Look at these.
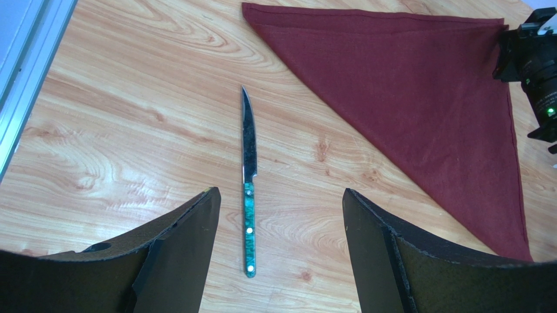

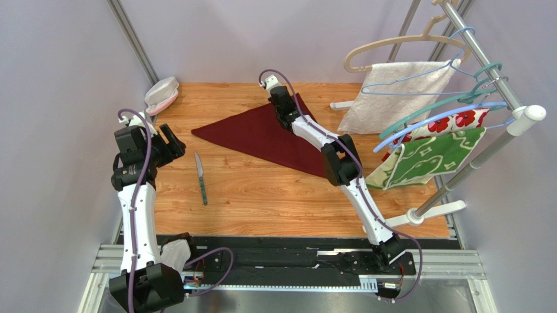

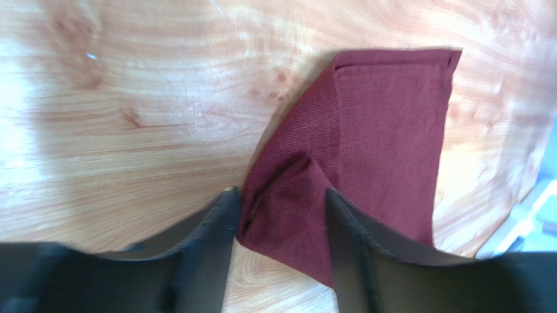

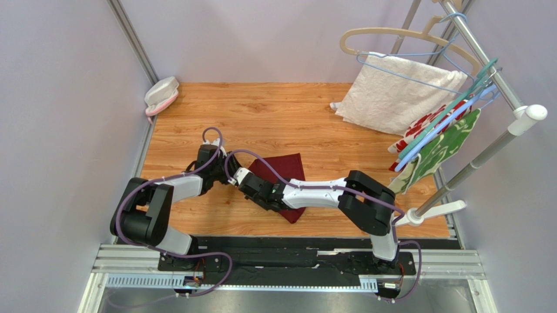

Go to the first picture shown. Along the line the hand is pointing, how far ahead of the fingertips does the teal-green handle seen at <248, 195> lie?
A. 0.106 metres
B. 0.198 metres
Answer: A
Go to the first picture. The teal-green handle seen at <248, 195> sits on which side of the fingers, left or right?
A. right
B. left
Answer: B
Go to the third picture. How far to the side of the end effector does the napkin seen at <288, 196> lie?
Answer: right by 0.004 metres
